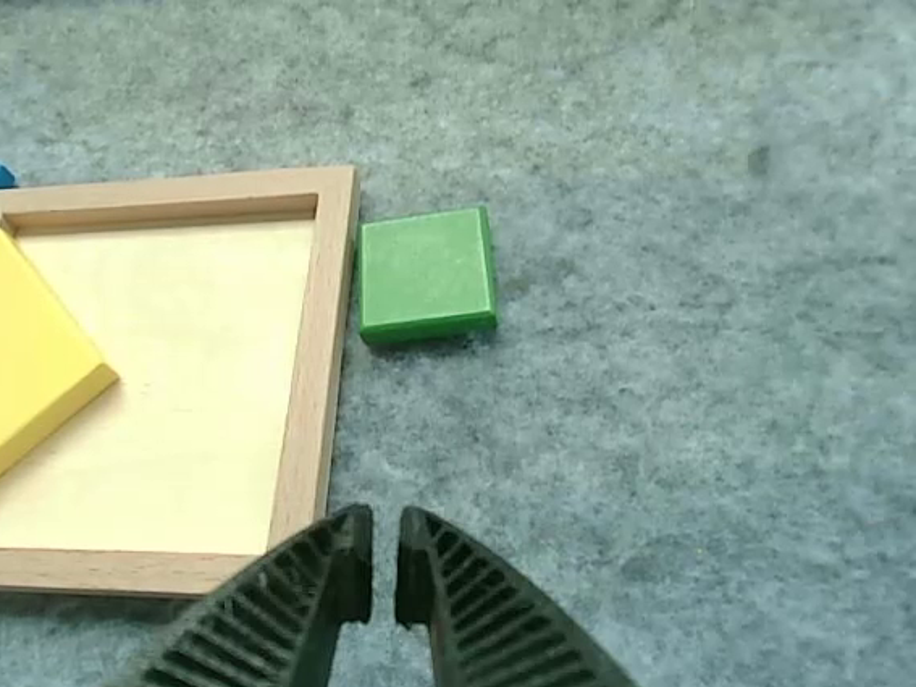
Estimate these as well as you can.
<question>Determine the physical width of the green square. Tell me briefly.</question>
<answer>Close to 3.4 centimeters.</answer>
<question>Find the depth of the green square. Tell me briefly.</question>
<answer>18.7 centimeters.</answer>
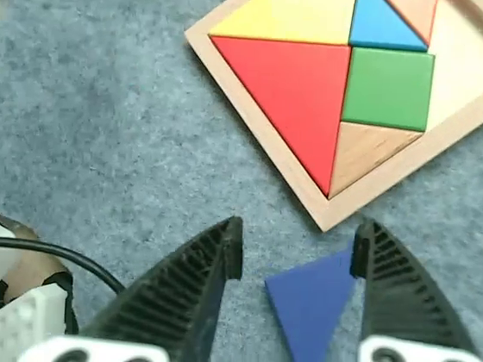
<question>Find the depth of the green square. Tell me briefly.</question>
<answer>16.7 centimeters.</answer>
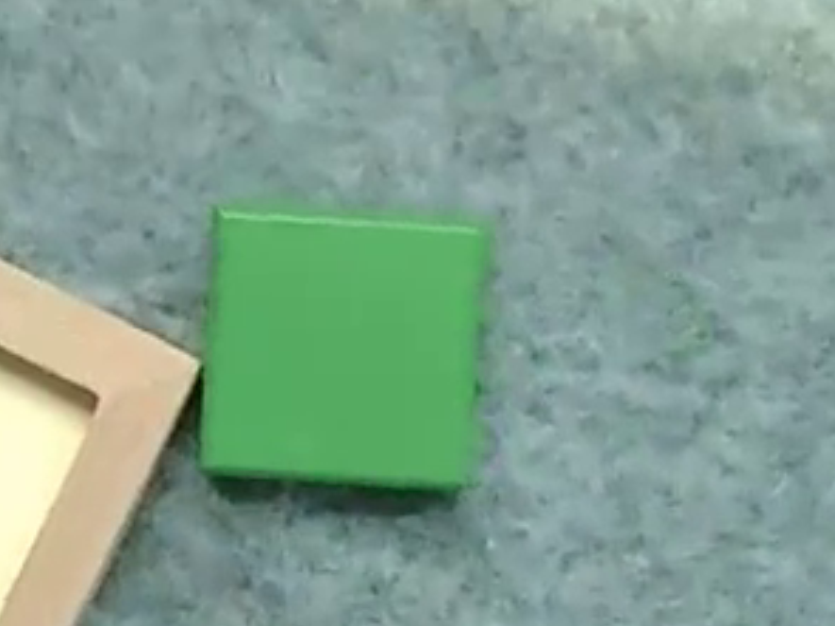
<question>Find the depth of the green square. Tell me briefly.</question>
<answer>16.1 centimeters.</answer>
